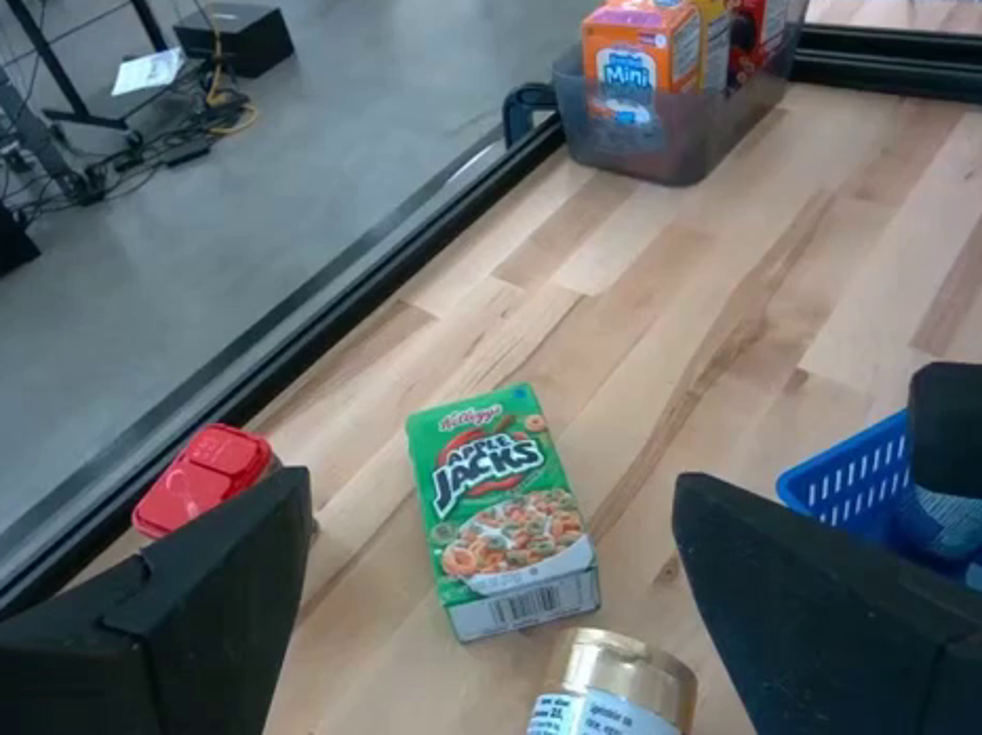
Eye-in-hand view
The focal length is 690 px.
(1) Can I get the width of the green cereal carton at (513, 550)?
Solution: approximately 2.9 inches
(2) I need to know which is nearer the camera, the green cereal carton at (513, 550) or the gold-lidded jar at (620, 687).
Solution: the gold-lidded jar
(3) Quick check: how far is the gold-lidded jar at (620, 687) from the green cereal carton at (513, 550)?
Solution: approximately 3.2 inches
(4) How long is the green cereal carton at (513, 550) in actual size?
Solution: approximately 4.9 inches
